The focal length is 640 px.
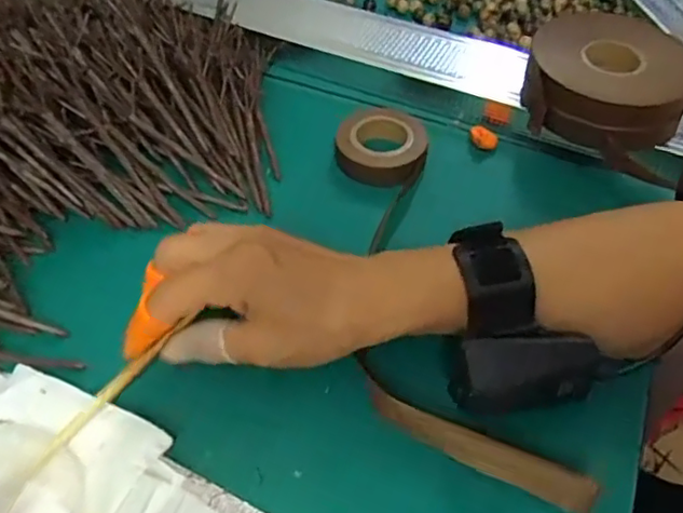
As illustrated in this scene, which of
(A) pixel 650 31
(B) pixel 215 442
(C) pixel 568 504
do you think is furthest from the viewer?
(A) pixel 650 31

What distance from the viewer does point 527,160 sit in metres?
0.454

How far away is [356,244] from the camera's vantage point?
42.8cm

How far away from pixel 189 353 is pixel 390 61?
0.911 feet

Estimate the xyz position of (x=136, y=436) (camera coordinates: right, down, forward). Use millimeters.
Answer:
(-97, 85, 315)

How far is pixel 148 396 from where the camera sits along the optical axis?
0.338 meters

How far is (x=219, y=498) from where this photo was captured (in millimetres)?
307

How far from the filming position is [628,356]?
0.320 m

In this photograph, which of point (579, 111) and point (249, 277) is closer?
point (249, 277)

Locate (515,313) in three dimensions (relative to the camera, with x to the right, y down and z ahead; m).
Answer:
(0.087, 0.028, 0.320)

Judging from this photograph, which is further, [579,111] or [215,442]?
[579,111]

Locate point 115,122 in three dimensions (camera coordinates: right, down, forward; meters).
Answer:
(-0.150, -0.090, 0.426)

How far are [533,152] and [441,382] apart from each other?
0.209 meters

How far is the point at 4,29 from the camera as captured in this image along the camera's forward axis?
41.5 cm

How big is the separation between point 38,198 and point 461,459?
0.982 feet

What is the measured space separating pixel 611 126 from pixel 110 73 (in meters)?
0.335

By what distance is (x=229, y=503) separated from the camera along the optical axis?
306mm

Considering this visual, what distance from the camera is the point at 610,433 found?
308mm

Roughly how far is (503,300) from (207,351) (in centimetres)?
15.1

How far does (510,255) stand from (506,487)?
110 mm

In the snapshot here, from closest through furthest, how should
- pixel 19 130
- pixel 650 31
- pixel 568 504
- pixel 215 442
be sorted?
pixel 568 504 → pixel 215 442 → pixel 19 130 → pixel 650 31

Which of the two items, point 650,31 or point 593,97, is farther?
point 650,31

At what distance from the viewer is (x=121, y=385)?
1.074ft
